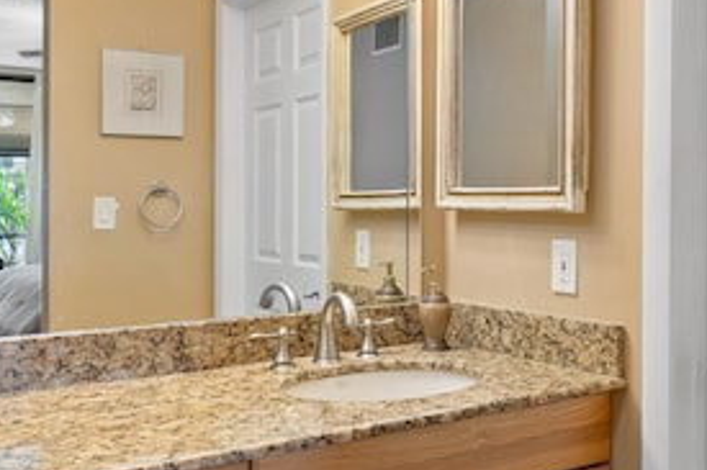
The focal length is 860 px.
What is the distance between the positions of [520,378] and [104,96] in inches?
42.6

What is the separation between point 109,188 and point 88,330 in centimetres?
31

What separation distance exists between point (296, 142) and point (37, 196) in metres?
0.63

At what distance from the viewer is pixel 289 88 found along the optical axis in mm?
2148

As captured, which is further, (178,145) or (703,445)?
(178,145)

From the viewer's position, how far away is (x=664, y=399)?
1661 millimetres

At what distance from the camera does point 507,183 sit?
2039 mm

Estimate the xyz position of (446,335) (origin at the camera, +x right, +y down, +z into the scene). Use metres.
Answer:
(0.24, 0.26, 2.22)

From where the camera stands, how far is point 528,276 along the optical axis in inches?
80.2

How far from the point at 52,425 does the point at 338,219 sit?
36.8 inches

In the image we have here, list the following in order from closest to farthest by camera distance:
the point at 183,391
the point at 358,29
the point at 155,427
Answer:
the point at 155,427
the point at 183,391
the point at 358,29

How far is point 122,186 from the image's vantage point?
193cm

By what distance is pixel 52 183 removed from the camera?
72.8 inches

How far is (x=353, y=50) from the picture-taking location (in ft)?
7.34

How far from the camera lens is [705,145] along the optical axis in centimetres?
166

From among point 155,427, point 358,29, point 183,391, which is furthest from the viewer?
point 358,29

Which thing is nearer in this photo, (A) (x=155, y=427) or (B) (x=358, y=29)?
(A) (x=155, y=427)

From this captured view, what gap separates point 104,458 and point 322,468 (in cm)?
35

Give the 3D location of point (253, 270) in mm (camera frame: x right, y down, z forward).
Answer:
(-234, 85, 2077)

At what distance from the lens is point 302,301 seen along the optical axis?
2129mm

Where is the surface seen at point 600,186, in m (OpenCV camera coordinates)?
(0.54, -0.11, 1.83)

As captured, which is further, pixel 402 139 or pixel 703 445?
pixel 402 139

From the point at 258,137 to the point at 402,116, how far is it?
406 mm
